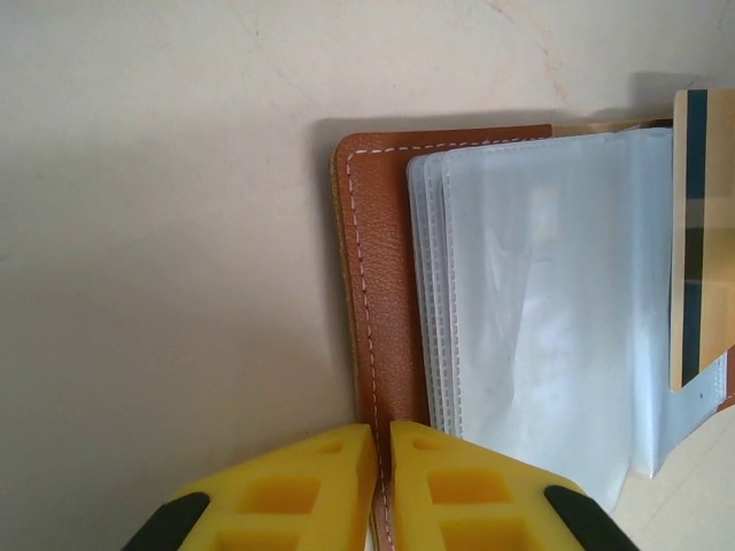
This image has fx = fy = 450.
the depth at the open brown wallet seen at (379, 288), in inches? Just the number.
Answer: 3
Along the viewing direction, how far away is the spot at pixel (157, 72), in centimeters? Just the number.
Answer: 7
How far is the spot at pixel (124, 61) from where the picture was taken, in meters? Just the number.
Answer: 0.06
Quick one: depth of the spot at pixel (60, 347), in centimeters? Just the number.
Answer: 6
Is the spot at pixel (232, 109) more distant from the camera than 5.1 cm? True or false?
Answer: true
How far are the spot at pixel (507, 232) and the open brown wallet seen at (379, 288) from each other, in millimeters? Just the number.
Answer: 29
